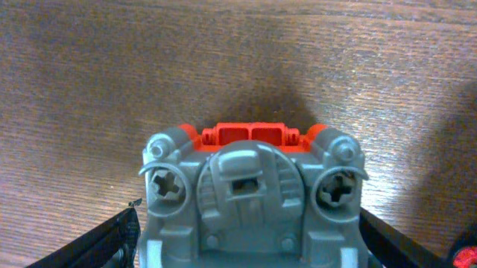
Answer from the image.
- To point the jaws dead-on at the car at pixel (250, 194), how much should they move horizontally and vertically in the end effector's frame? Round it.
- 0 cm to the right, 3 cm up
